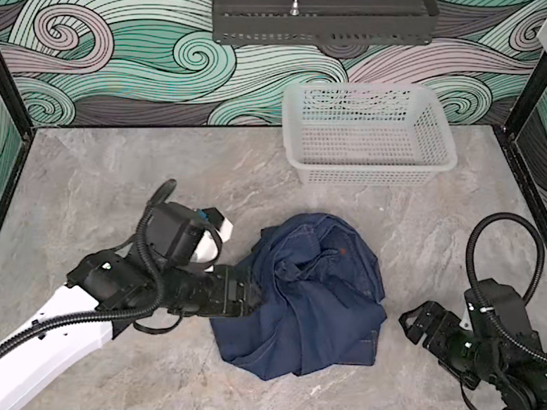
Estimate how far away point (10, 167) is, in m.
1.224
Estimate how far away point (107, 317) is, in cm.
51.3
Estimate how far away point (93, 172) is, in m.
1.161
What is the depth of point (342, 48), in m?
1.140
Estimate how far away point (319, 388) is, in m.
0.853
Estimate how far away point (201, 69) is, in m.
1.177
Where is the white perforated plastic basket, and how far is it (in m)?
(336, 133), 1.239 m
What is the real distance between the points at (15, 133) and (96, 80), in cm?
26.1
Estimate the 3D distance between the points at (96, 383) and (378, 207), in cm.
65.2
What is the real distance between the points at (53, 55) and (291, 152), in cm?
57.1
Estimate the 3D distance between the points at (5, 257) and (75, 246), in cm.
13.5
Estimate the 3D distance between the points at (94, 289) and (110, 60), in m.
0.736
